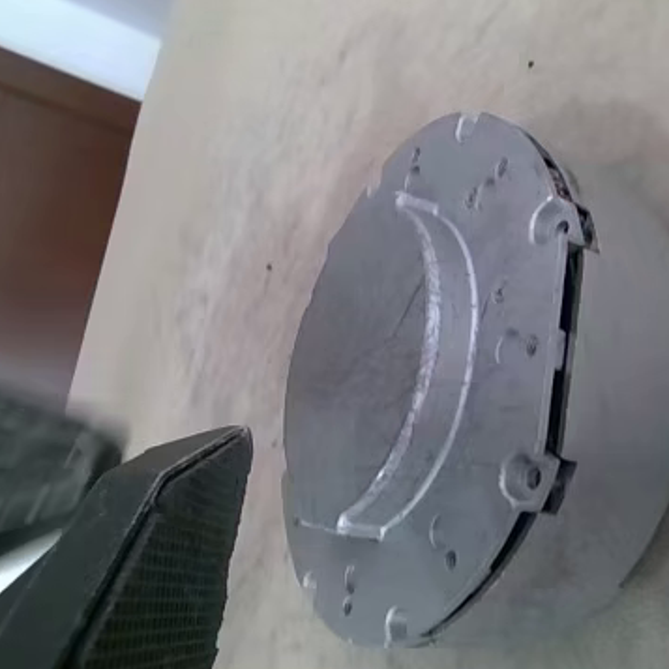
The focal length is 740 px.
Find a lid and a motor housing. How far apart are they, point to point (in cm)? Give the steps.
Lid: pixel (409, 368), depth: about 11.2 cm
Motor housing: pixel (632, 415), depth: about 9.7 cm
Gap across the image: about 3.0 cm
Depth gap = 11.2 - 9.7 = 1.5 cm
Distance = sqrt(gap across the image^2 + depth gap^2) = sqrt(3.0^2 + 1.5^2) = 3.4 cm
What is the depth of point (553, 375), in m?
0.091
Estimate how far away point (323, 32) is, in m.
0.263
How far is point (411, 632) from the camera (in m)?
0.103
